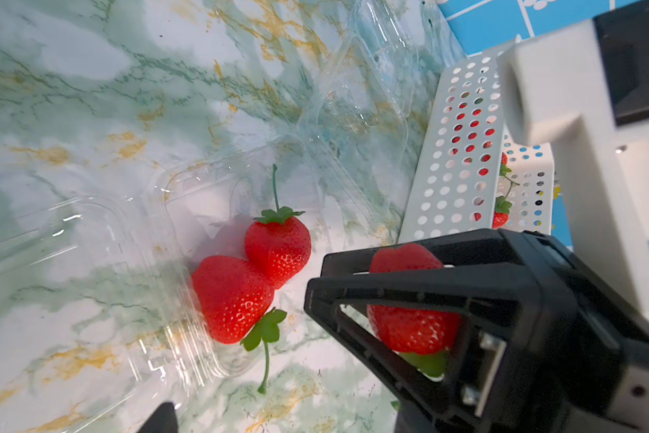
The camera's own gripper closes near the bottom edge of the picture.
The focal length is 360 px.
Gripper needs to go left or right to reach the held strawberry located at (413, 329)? Right.
